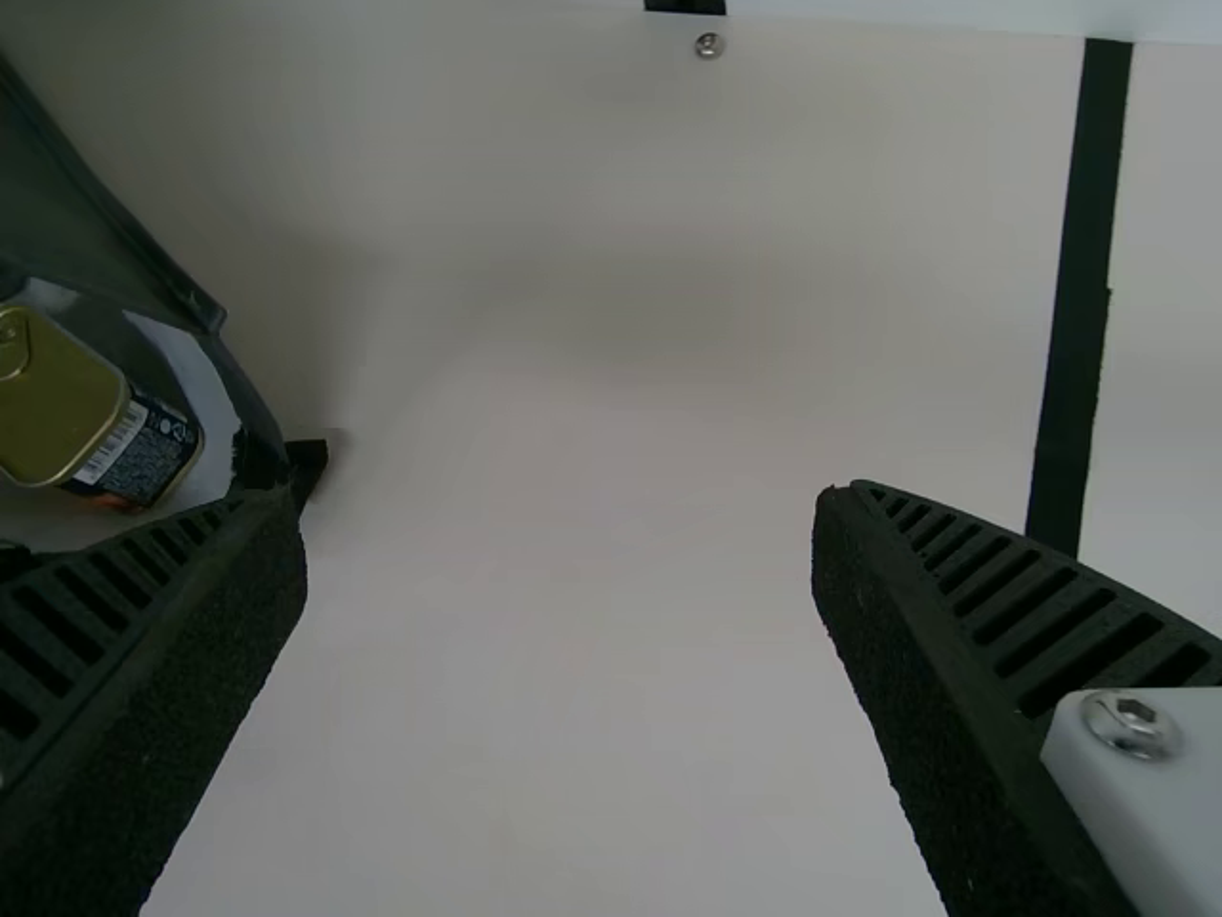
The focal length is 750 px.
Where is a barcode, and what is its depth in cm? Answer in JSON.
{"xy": [128, 428], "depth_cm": 29.9}
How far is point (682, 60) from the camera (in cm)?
34.9
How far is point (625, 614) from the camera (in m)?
0.289
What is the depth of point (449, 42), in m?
0.375
